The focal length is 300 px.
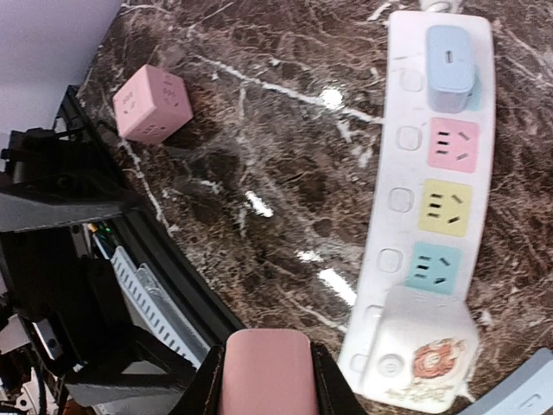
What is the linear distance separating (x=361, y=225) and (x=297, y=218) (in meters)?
0.055

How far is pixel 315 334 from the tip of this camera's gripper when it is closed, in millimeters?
169

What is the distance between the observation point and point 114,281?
168mm

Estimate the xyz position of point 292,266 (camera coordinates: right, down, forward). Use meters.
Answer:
(0.021, 0.051, 0.255)

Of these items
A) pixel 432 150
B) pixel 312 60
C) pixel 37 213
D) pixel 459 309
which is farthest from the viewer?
pixel 312 60

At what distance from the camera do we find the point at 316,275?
24.5cm

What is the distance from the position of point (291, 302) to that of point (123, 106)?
0.847 feet

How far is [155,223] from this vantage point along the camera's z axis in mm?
337

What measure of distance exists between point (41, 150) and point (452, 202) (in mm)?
429

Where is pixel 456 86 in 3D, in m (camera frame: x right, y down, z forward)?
(0.100, -0.065, 0.127)

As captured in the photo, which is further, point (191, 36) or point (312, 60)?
point (191, 36)

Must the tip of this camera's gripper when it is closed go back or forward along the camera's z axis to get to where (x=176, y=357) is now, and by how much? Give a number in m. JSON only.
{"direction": "forward", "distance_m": 0.044}

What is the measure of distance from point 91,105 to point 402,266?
504mm

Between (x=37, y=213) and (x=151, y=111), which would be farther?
(x=151, y=111)

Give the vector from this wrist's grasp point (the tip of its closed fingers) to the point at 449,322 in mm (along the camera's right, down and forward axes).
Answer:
(91, 6, 30)

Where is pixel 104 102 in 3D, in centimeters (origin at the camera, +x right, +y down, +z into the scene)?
(-25.8, -16.6, 39.7)

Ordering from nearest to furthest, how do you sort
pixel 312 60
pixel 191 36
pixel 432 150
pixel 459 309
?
pixel 459 309
pixel 432 150
pixel 312 60
pixel 191 36

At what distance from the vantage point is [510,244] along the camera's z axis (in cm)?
16.9

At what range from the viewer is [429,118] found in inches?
6.74

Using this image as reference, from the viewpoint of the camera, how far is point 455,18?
0.153m

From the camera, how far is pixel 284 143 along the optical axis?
0.255 metres

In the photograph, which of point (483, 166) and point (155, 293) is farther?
point (155, 293)

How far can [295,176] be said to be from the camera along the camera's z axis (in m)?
0.252

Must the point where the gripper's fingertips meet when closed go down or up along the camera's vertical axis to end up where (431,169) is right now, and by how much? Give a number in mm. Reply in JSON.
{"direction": "up", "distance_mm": 77}

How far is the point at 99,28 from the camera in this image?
16.13 inches

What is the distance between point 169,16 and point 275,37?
182 mm

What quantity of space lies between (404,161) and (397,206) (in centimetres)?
3.0
